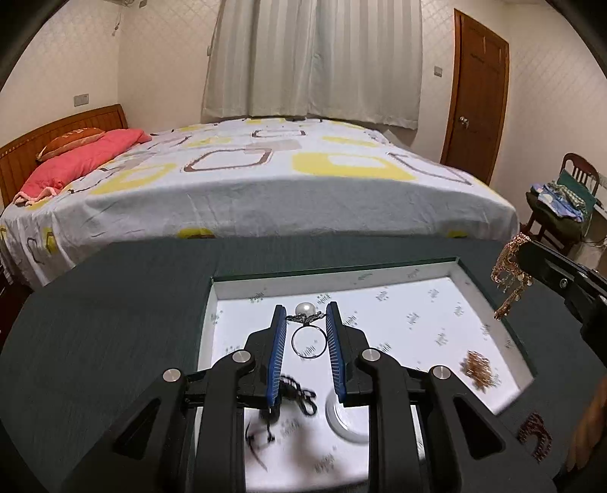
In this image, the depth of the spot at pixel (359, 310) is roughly 25.3 cm.
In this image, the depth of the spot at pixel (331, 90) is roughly 136.6 cm.
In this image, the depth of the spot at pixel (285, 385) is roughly 17.1 cm.
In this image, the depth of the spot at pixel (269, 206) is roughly 41.0 cm.
